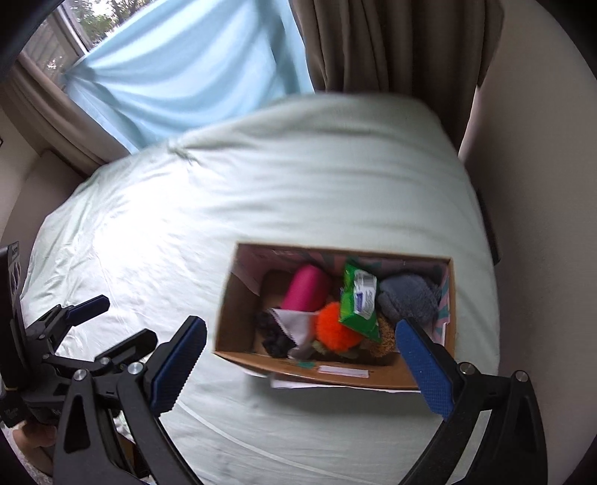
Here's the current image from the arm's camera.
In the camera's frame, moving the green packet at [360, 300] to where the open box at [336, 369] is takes 1 in left, 4 in down and 0 in forward.
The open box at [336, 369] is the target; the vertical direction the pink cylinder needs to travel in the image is down.
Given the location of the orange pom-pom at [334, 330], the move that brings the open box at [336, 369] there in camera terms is 0 in left, 2 in up and 1 in forward.
